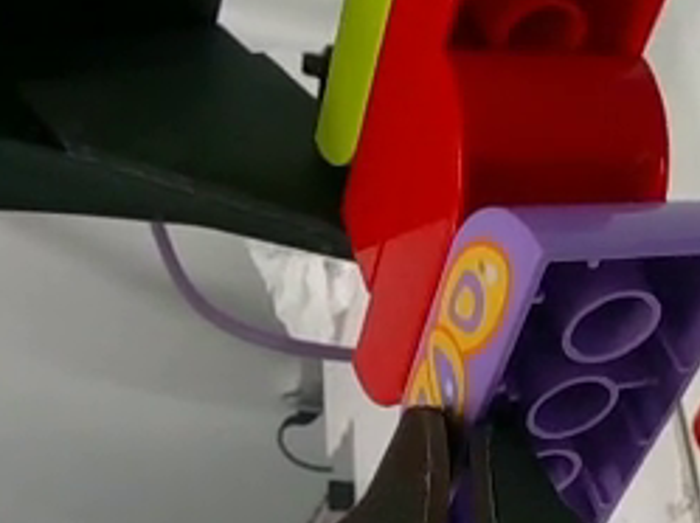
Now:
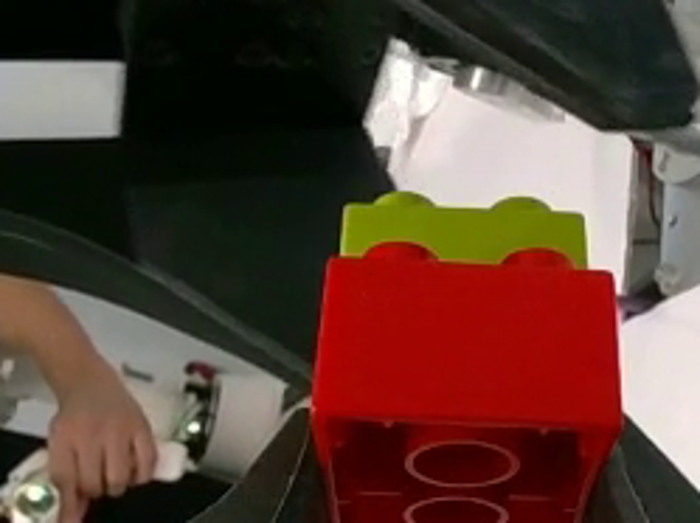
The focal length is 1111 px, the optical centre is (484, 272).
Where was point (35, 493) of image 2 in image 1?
out of view
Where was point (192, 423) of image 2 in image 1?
out of view
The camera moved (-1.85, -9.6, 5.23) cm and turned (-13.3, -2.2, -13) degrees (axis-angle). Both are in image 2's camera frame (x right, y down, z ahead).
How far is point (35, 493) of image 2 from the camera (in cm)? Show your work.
Same point in image 1: out of view, so can't triangulate
Estimated depth ~ 97.2 cm
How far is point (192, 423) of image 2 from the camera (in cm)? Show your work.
Same point in image 1: out of view, so can't triangulate
Estimated depth ~ 117.9 cm
